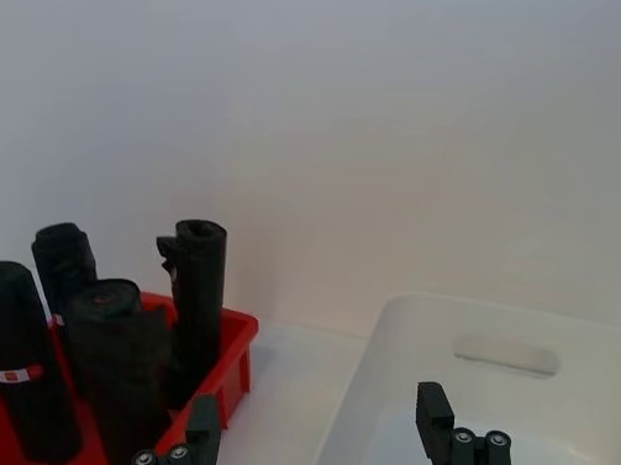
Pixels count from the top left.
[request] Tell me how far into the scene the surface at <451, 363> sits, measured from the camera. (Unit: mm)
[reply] 404 mm
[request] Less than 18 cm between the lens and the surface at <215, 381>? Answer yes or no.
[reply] no
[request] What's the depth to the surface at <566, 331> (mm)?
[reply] 363 mm
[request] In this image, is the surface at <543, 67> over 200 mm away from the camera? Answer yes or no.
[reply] yes
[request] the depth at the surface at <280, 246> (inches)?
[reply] 20.5 in
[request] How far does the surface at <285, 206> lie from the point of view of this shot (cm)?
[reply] 49.7 cm
